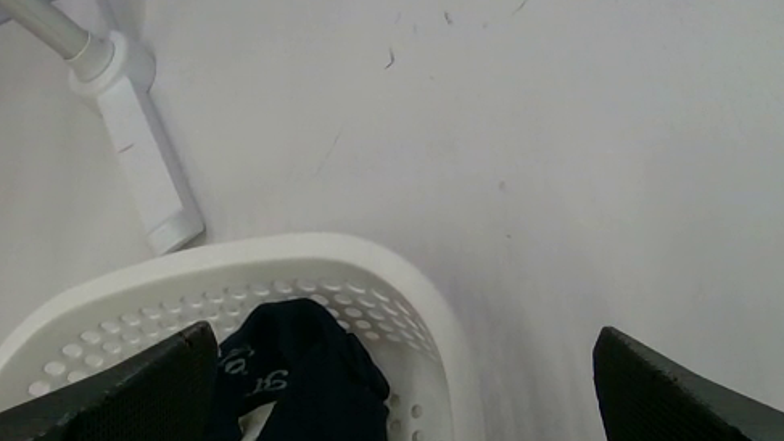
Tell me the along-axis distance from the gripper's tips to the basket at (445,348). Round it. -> 3 cm forward.
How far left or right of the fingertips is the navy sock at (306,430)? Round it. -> Estimate: 4 cm left.
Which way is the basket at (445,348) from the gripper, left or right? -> Pretty sure it's right.
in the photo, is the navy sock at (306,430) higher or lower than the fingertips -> In the photo, the navy sock at (306,430) appears lower than the fingertips.
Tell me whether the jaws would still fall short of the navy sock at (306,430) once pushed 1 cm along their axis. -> Yes.
